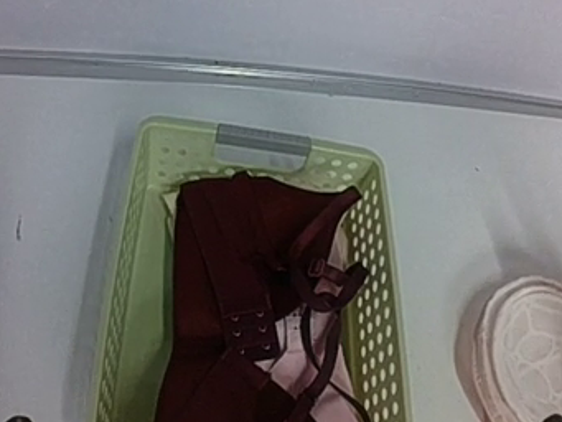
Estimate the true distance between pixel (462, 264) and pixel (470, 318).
approx 5.9 cm
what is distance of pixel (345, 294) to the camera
The camera is 42.5 cm from pixel (345, 294).
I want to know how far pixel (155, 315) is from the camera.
43.4 cm, roughly.
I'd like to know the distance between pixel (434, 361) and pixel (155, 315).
Straight line: 24.3 cm.
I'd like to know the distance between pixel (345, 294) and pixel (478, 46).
Straight line: 41.0 cm.
